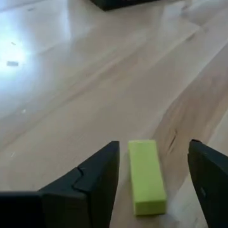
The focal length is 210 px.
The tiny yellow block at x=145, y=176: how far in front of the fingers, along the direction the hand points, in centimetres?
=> ~2.1 cm.
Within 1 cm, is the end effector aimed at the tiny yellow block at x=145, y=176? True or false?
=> False.
